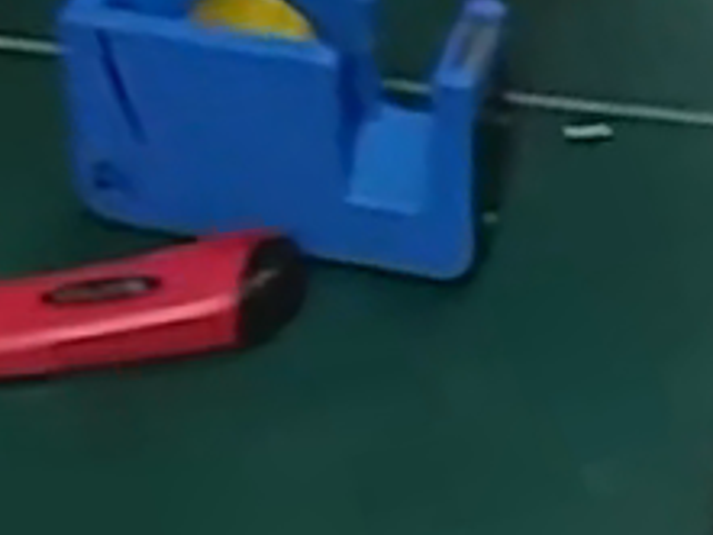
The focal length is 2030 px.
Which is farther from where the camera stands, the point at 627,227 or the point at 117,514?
the point at 627,227

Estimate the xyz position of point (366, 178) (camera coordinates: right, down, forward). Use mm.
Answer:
(3, -27, 628)

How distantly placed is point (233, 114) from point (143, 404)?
0.09m

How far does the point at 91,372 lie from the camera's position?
2.014 ft

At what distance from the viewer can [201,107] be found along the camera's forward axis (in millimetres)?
624

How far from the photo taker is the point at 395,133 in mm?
643

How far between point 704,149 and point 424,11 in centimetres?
40.9

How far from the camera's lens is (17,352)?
0.62m

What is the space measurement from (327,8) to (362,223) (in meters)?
0.07

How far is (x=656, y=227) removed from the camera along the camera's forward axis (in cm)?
66.1

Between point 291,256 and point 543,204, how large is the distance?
0.09 meters

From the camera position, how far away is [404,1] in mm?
1065

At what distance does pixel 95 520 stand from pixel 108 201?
0.385 feet

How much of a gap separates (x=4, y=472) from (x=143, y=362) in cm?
5.5

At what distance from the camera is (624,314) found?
0.64 m

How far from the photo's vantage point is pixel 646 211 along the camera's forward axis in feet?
2.19

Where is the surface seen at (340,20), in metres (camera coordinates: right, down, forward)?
(-0.005, -0.075, 0.623)

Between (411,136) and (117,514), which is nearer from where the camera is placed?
(117,514)

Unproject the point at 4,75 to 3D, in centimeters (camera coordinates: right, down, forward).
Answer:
(-12.9, -7.0, 75.8)

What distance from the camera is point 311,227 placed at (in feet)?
2.09
